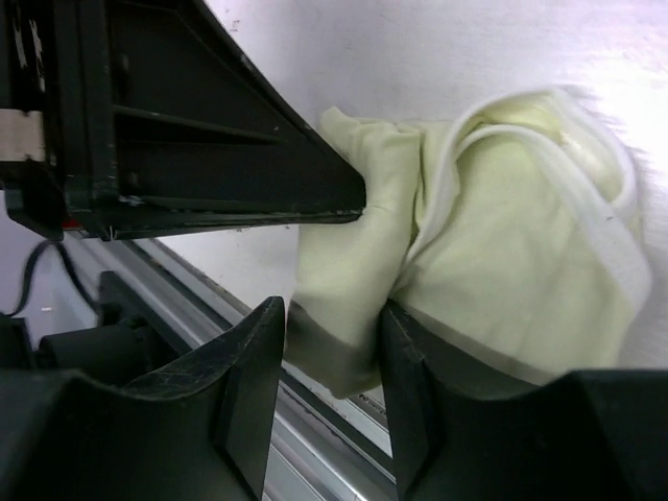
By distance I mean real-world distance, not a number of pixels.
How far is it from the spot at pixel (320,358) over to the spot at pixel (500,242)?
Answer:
Around 68 mm.
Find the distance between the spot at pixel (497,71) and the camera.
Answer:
Around 121 mm.
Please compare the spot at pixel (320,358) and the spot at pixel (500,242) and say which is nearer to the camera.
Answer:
The spot at pixel (500,242).
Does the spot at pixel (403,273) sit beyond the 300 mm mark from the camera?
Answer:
Nope.
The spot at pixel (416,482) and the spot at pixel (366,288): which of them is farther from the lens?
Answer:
The spot at pixel (366,288).
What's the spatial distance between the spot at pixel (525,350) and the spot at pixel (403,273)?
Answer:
Around 43 mm.
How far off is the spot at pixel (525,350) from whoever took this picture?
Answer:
Around 115 mm.
